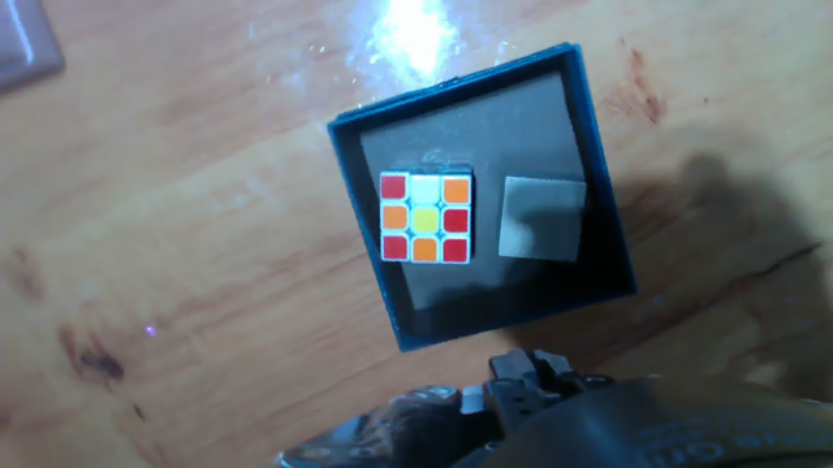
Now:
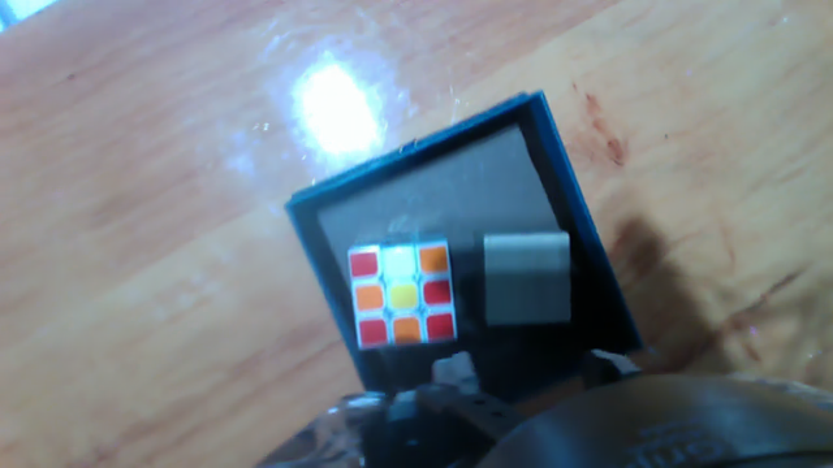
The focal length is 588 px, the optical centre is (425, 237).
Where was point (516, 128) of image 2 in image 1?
[557, 76]
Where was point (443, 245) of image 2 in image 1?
[466, 178]
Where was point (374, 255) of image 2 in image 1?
[403, 180]
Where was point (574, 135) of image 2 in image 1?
[614, 89]
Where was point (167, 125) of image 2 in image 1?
[234, 38]
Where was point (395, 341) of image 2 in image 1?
[413, 258]
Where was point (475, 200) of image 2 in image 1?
[508, 140]
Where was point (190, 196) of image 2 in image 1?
[250, 107]
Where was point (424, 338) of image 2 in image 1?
[440, 259]
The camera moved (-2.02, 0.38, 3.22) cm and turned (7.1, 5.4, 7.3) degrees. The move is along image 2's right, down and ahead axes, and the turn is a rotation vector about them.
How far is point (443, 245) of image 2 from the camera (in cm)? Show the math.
Same point in image 1: (466, 178)
Lens distortion: small
With the camera's turn undone = (466, 178) rotated by (-7.1, -5.4, -7.3) degrees = (407, 250)
Parallax in x = 407 - 443 = -36 px
Pixels from centre = 407 - 425 = -18 px
Depth = (focal length * move right - pixels from centre * move ahead) / parallax = (588 * (-2.02) - (-18) * 3.22) / (-36) = (-1187.76 - (-57.96)) / (-36) = -1129.8 / (-36) = 31.4 cm
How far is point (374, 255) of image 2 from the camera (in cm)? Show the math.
Same point in image 1: (403, 180)
Lens distortion: small
With the camera's turn undone = (403, 180) rotated by (-7.1, -5.4, -7.3) degrees = (345, 260)
Parallax in x = 345 - 374 = -29 px
Pixels from centre = 345 - 425 = -80 px
Depth = (focal length * move right - pixels from centre * move ahead) / parallax = (588 * (-2.02) - (-80) * 3.22) / (-29) = (-1187.76 - (-257.6)) / (-29) = -930.16 / (-29) = 32.1 cm
